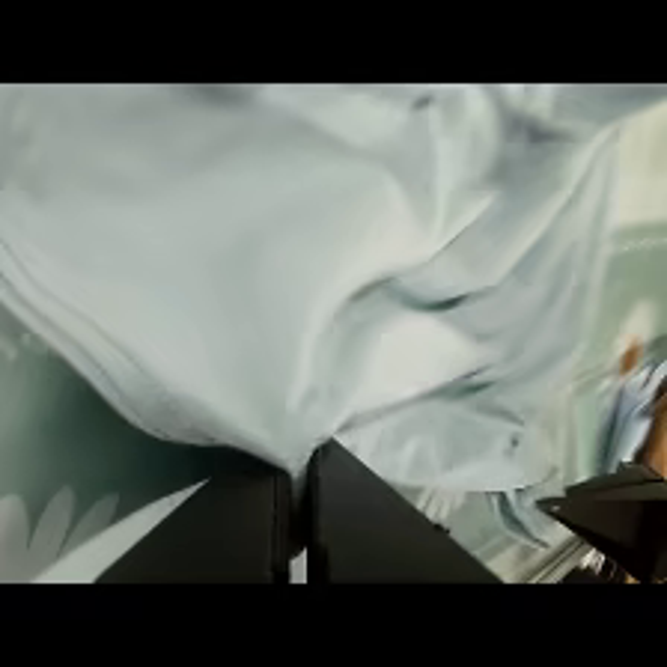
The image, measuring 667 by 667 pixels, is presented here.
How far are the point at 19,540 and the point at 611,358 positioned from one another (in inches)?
21.97

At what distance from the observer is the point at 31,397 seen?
25.8cm

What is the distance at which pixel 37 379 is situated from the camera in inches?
10.13

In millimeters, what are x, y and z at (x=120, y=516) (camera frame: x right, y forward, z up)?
(-79, 298, -72)

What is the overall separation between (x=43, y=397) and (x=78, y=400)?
0.57 inches

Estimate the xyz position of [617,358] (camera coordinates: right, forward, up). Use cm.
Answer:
(29.0, 67.6, -1.3)

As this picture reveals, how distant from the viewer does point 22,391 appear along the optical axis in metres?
0.255

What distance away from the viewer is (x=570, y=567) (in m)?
0.702

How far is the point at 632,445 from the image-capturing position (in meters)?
0.758

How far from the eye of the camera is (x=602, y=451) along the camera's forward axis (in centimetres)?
70.9

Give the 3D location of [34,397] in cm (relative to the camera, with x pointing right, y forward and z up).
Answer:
(-10.0, 25.8, -1.9)

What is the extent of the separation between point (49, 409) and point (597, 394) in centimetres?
53.5

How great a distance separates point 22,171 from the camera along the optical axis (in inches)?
8.95

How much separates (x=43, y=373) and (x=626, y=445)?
654 mm

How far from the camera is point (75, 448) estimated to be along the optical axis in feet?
0.906

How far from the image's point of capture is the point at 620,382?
69.9 centimetres
